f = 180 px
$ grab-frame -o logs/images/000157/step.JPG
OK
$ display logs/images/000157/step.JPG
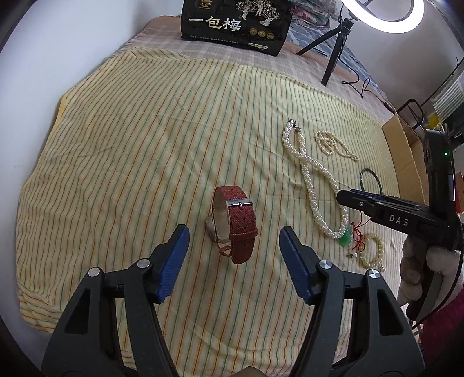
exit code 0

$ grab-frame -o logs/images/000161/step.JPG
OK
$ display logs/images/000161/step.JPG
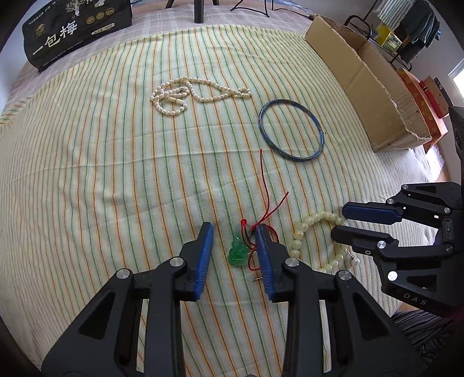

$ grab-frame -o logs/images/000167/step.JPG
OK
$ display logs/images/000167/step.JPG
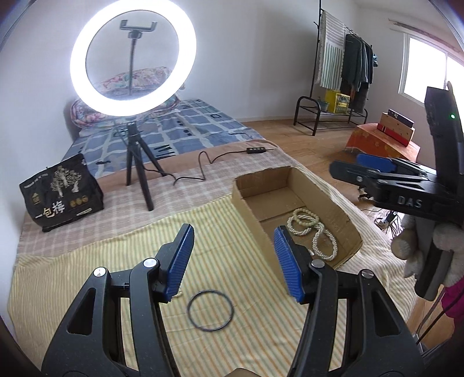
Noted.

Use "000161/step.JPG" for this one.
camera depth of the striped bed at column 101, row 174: 0.115 m.
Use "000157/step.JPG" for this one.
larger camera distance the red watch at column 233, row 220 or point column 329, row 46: Point column 329, row 46.
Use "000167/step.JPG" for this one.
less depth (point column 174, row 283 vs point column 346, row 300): Point column 174, row 283.
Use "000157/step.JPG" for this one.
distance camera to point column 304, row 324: 0.141 m.
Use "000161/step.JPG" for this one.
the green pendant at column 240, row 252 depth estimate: 0.118 m.
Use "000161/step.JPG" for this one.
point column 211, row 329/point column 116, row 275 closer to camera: Point column 116, row 275.
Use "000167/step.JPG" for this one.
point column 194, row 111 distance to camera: 1.119 m.
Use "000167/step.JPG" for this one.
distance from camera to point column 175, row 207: 0.389 m.
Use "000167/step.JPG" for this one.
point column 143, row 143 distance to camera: 0.377 m.
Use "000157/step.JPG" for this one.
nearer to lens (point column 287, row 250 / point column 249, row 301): Point column 287, row 250.
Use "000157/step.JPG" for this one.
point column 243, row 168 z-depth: 0.195 m.
